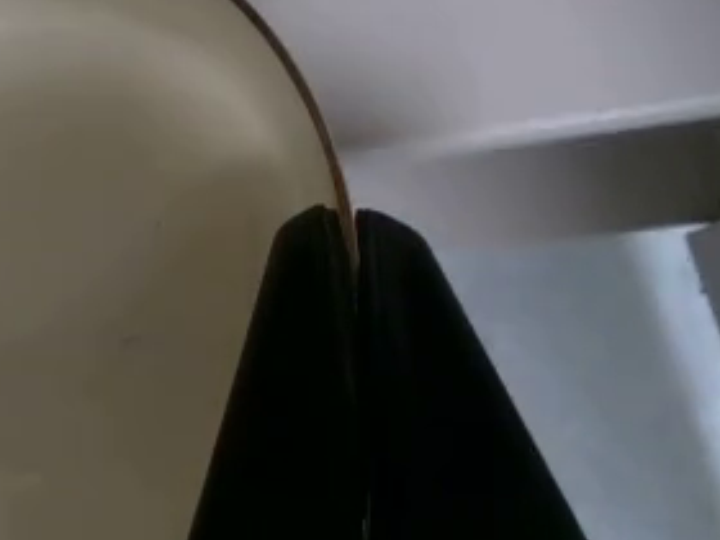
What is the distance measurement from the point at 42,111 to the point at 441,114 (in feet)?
0.33

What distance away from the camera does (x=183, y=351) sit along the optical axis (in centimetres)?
16.5

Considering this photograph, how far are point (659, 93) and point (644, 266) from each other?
0.37m

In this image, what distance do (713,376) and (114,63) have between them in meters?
0.50

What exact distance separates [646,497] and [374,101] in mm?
444

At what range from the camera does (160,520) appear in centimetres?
16.5

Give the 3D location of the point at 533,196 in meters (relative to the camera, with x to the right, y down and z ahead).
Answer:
(0.099, -0.042, 0.497)

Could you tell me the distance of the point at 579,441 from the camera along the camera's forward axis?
57.7 cm

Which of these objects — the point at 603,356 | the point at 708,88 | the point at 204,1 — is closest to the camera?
the point at 204,1

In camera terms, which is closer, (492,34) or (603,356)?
(492,34)

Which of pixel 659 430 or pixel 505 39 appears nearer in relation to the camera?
pixel 505 39

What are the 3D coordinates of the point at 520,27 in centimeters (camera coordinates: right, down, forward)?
(4.0, -6.2, 21.8)

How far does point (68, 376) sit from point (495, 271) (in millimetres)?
432

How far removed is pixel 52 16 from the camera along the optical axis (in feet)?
0.54

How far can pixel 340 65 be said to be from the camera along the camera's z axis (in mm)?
223

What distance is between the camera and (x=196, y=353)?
16.5 cm

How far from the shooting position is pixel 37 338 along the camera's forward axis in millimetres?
170

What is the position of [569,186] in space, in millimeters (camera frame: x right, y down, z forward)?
(119, -48, 494)

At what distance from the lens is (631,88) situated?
21.4cm

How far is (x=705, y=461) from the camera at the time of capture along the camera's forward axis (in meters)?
0.57

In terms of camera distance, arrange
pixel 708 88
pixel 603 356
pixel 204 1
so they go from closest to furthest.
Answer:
pixel 204 1
pixel 708 88
pixel 603 356

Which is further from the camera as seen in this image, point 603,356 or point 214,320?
point 603,356
